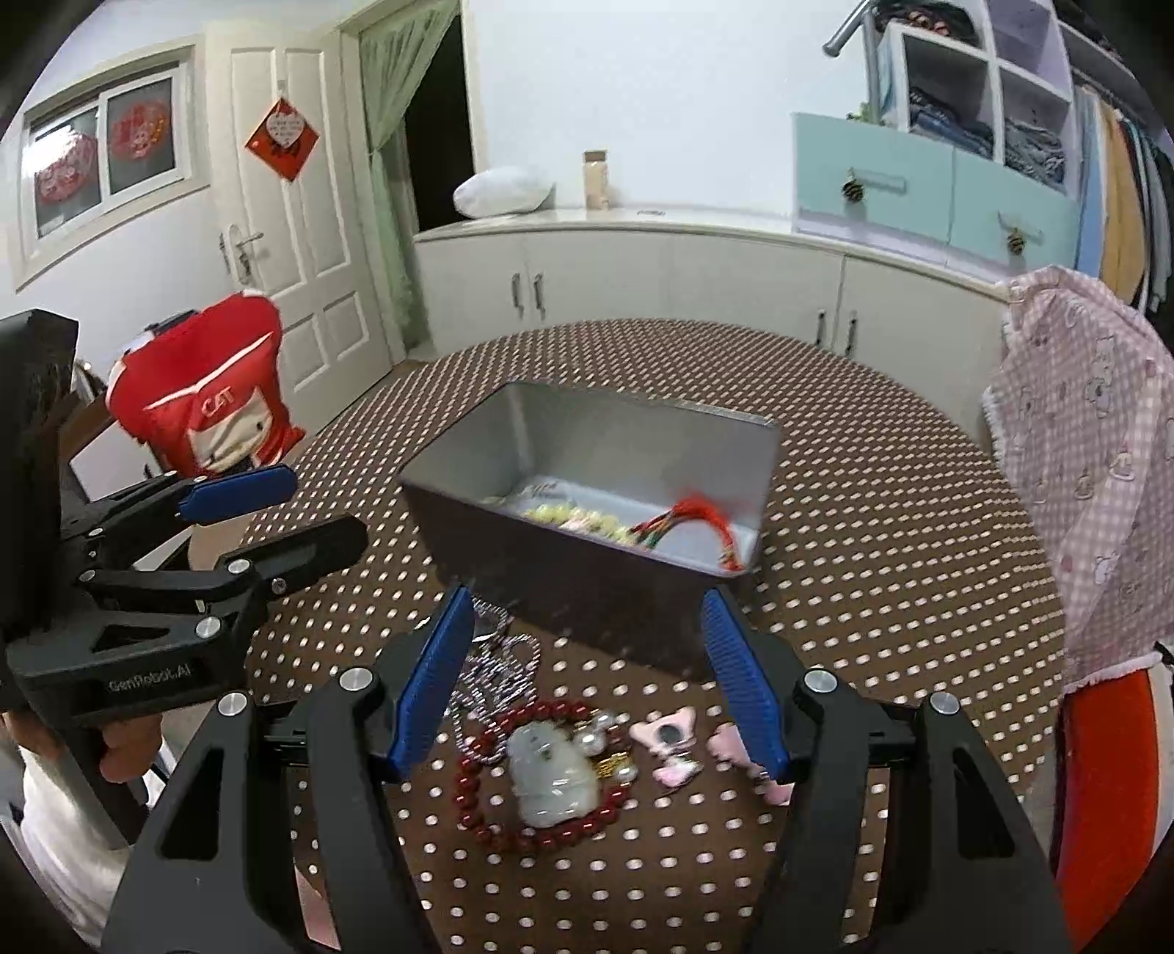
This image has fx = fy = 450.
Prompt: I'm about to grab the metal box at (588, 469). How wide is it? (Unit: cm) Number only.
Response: 11.6

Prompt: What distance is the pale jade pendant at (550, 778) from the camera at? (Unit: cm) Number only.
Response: 13.1

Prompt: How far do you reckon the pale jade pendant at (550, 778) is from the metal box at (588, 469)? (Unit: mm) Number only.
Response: 161

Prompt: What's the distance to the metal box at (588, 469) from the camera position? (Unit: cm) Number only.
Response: 24.9

